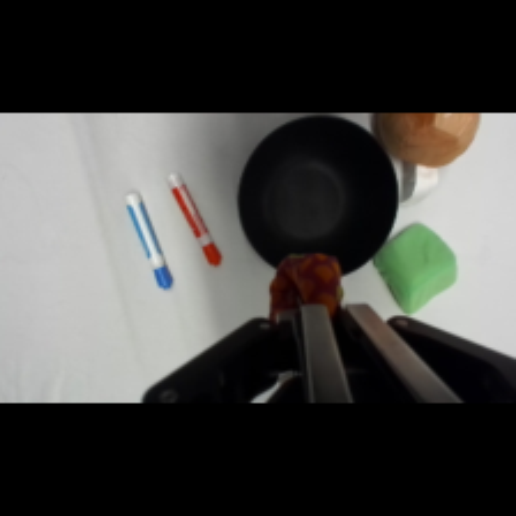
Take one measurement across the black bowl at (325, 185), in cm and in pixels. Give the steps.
Physical size ≈ 17.6 cm
Opposite edges: (240, 195), (397, 195)
Size in pixels = 397 - 240 = 157 px
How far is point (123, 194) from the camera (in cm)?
35.0
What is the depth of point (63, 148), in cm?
33.9
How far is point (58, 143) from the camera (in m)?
0.338
